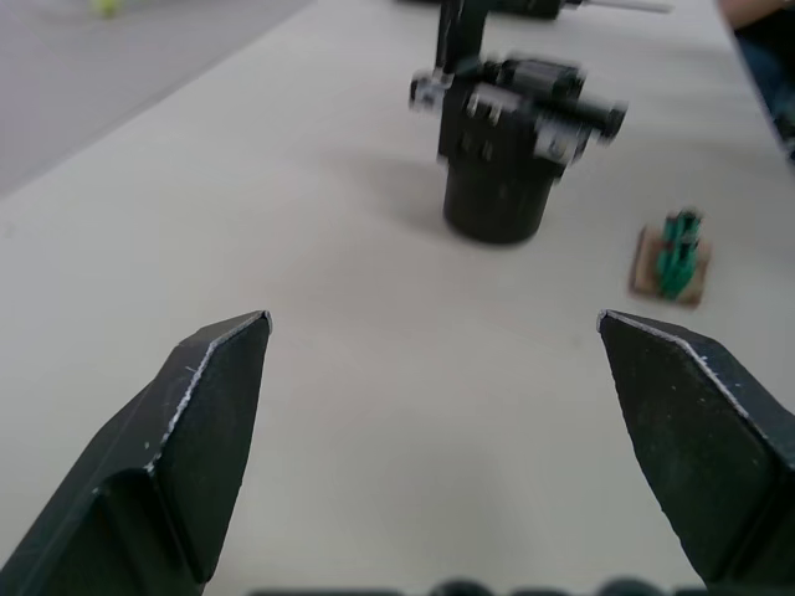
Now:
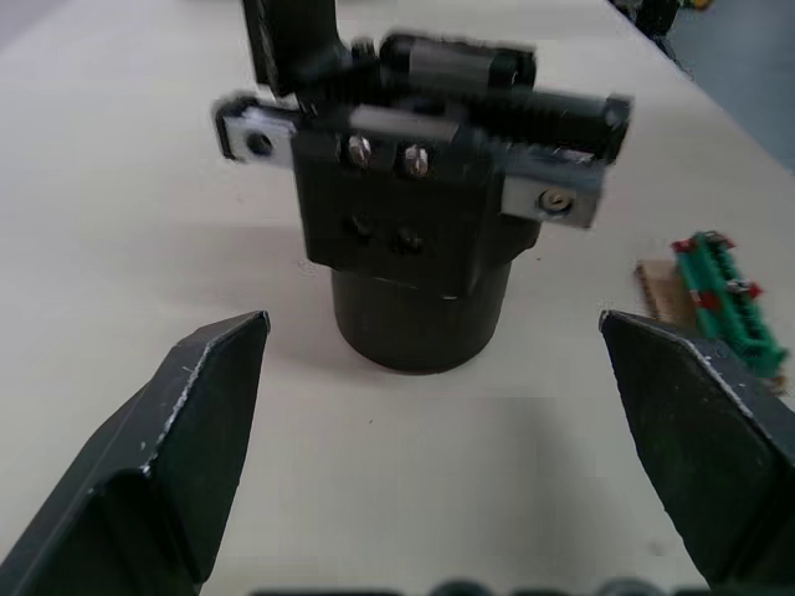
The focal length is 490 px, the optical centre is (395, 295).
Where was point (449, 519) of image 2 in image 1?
[471, 300]
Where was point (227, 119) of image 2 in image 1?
[417, 85]
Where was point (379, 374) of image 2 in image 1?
[458, 239]
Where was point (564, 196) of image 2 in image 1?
[563, 147]
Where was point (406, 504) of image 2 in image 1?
[453, 290]
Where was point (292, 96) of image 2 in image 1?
[451, 77]
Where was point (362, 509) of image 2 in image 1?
[430, 285]
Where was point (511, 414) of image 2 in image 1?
[522, 271]
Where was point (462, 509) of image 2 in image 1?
[479, 299]
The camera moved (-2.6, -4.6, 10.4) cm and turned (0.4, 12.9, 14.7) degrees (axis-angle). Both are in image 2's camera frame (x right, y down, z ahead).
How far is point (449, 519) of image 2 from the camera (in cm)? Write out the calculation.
Same point in image 1: (471, 300)
Lens distortion: small
Without the rotation = (471, 300) rotated by (-0.4, -12.9, -14.7) degrees = (360, 298)
Parallax in y = 298 − 519 = -221 px
Pixels from centre = 298 − 295 = 3 px
Depth = (focal length × move down − pixels from centre × move ahead) / parallax = (490 × (-4.6) − 3 × 10.4) / (-221) = (-2254 − 31.2) / (-221) = -2285.2 / (-221) = 10.3 cm
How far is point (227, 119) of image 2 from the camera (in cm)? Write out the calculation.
Same point in image 1: (417, 85)
Lens distortion: small
Without the rotation = (417, 85) rotated by (-0.4, -12.9, -14.7) degrees = (251, 99)
Parallax in x = 251 − 227 = 24 px
Pixels from centre = 251 − 395 = -144 px
Depth = (focal length × move right − pixels from centre × move ahead) / parallax = (490 × (-2.6) − (-144) × 10.4) / 24 = (-1274 − (-1497.6)) / 24 = 223.6 / 24 = 9.3 cm
